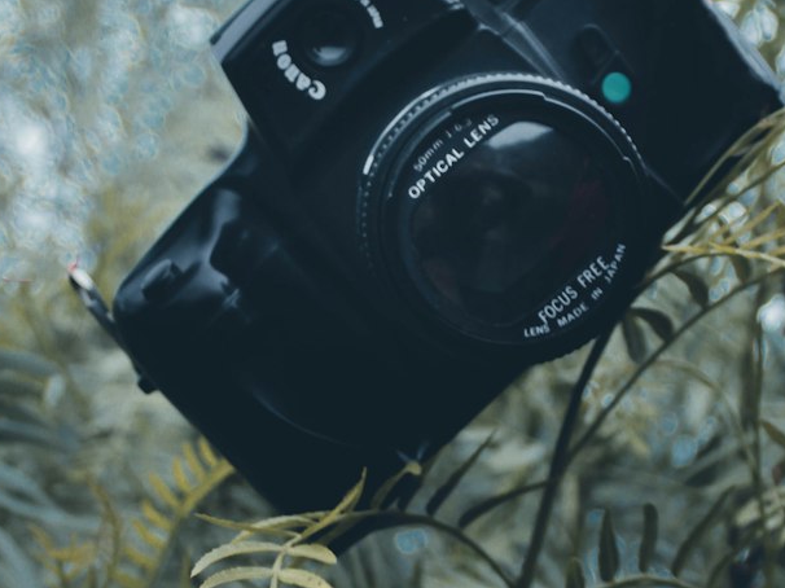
**Question:** How wide is the camera lens at pixel column 507, row 210, for grasping purposes?
**Answer:** 0.058 m.

**Question:** Camera distance of the camera lens at pixel column 507, row 210?
**Answer:** 0.282 m.

